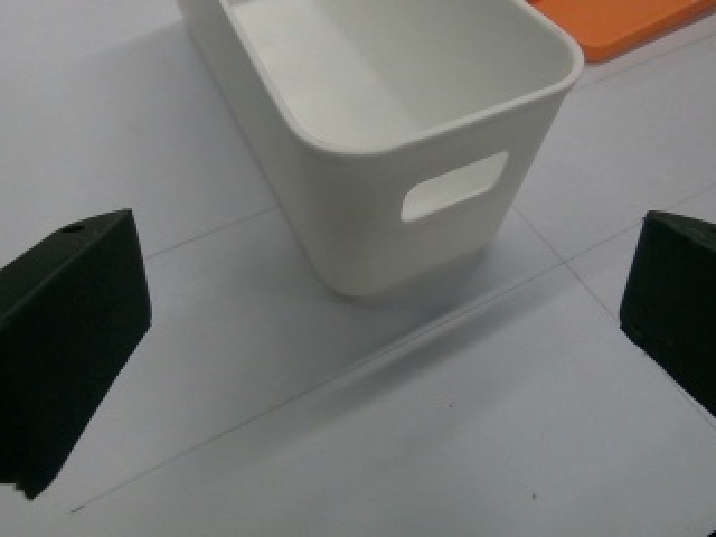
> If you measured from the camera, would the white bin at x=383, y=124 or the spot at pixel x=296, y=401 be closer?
the spot at pixel x=296, y=401
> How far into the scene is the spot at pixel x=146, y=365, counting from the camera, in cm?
roughly 19.8 centimetres
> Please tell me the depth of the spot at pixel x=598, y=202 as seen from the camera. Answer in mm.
roughly 242 millimetres
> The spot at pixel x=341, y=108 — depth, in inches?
roughly 10.9 inches
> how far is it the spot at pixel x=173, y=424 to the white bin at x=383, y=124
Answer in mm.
roughly 185 millimetres
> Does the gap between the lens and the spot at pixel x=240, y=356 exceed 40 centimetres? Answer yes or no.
no
